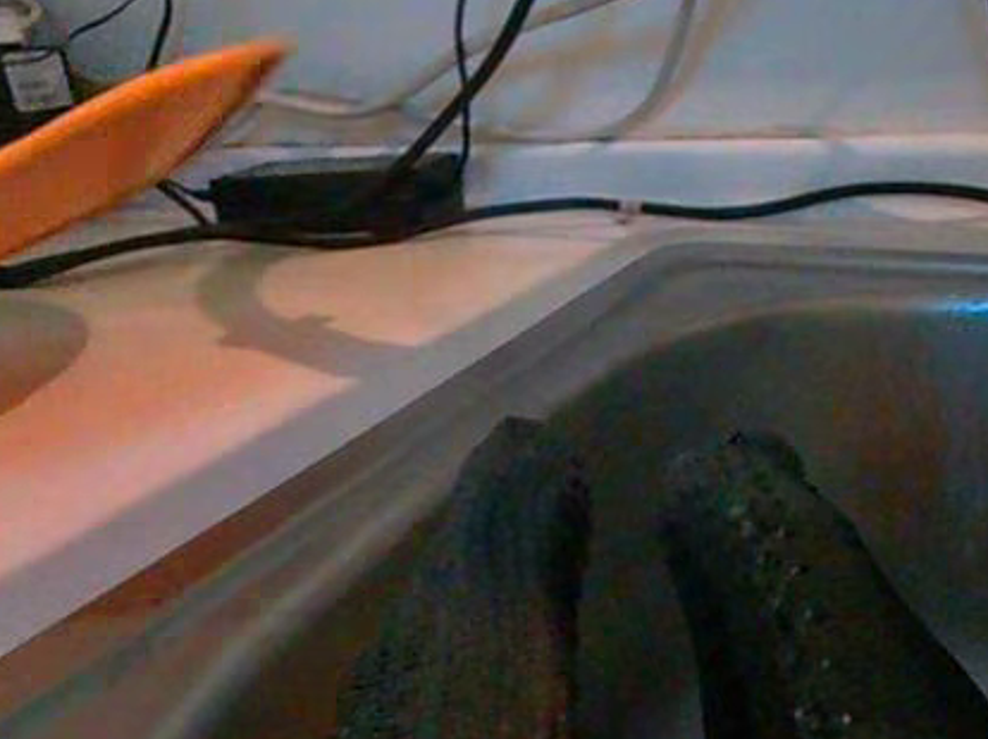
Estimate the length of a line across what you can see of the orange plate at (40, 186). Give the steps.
True size ~ 2.0 cm
Edges: (18, 141), (60, 226)
Size in the image = sqrt((60 - 18)**2 + (226 - 141)**2) = 95 px
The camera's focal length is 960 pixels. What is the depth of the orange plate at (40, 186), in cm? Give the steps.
Depth = focal length * true size / size in the image = 960 * 2.0 / 95 = 20.2 cm
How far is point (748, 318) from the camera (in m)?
0.356
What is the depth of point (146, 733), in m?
0.162
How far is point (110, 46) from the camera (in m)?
0.630
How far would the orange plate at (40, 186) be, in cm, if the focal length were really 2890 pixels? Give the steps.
Depth = focal length * true size / size in the image = 2890 * 2.0 / 95 = 60.8 cm
